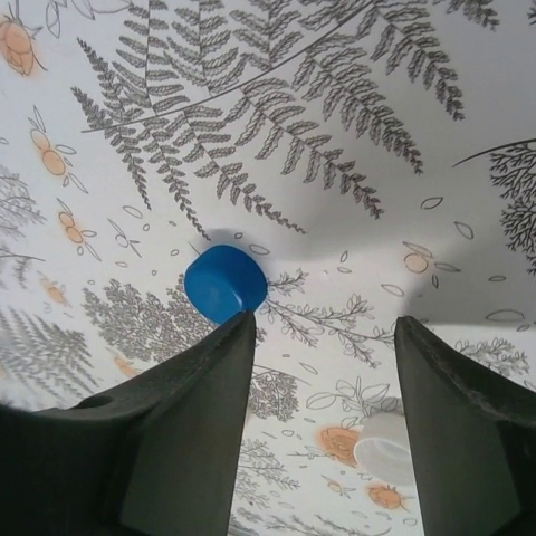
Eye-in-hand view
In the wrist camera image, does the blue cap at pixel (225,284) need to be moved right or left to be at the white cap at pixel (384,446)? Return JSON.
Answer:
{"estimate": "right"}
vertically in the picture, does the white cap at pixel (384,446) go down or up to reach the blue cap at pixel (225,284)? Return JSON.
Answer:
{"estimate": "up"}
